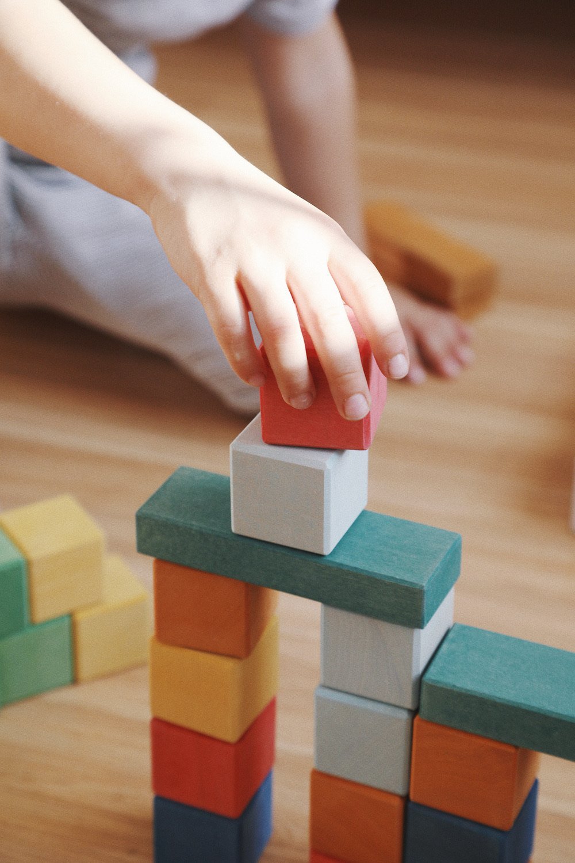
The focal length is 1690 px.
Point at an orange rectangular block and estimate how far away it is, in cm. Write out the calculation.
Pixel: (470, 775)
Edges: (411, 752), (526, 794)
Size in the image = √((526 - 411)² + (794 - 752)²) = 122 px
Physical size ≈ 4.4 cm
Distance = focal length × physical size / size in the image = 1690 × 4.4 / 122 = 61.0 cm
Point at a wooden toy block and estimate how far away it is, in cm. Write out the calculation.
Pixel: (299, 571)
Edges: (136, 517), (452, 584)
Size in the image = √((452 - 136)² + (584 - 517)²) = 323 px
Physical size ≈ 11.6 cm
Distance = focal length × physical size / size in the image = 1690 × 11.6 / 323 = 60.7 cm
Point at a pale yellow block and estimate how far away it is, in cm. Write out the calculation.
Pixel: (214, 686)
Edges: (150, 695), (277, 676)
Size in the image = √((277 - 150)² + (695 - 676)²) = 128 px
Physical size ≈ 4.9 cm
Distance = focal length × physical size / size in the image = 1690 × 4.9 / 128 = 64.7 cm
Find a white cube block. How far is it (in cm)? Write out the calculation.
Pixel: (294, 492)
Edges: (230, 476), (364, 506)
Size in the image = √((364 - 230)² + (506 - 476)²) = 137 px
Physical size ≈ 4.8 cm
Distance = focal length × physical size / size in the image = 1690 × 4.8 / 137 = 59.2 cm
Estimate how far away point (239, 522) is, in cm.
60.6
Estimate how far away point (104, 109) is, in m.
0.60
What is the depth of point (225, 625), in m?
0.63
